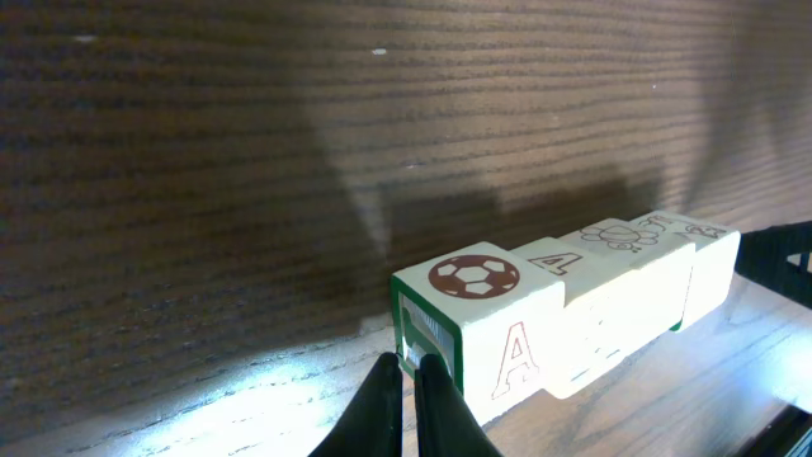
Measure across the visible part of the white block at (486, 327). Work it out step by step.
Actual size ≈ 4.0 cm
Endpoints: (404, 269), (542, 367)
Size in pixels = √((542 − 404)² + (367 − 269)²) = 169 px
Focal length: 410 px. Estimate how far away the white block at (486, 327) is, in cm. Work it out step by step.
Depth = focal length × actual size / size in pixels = 410 × 4.0 / 169 = 9.7 cm
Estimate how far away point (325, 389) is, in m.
0.106
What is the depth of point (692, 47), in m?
0.151
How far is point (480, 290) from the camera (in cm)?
9.3
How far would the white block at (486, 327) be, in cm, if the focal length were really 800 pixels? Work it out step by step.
Depth = focal length × actual size / size in pixels = 800 × 4.0 / 169 = 18.9 cm
